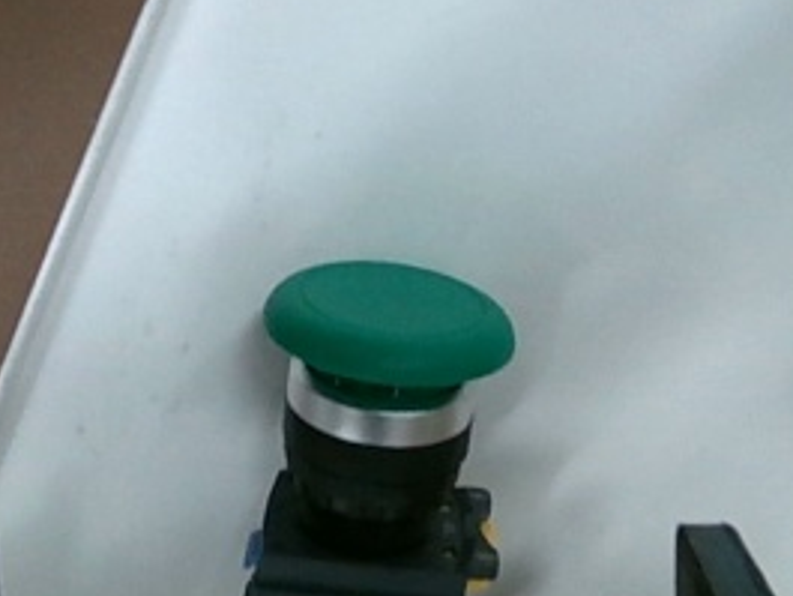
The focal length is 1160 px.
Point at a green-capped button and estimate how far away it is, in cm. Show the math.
Location: (369, 321)
Edge pixels: (275, 287), (501, 366)
Size in the image = √((501 - 275)² + (366 - 287)²) = 239 px
Physical size ≈ 3.5 cm
Distance from the camera = focal length × physical size / size in the image = 1160 × 3.5 / 239 = 17.0 cm
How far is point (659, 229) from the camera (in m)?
0.192
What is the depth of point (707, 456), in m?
0.200
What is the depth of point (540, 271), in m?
0.193
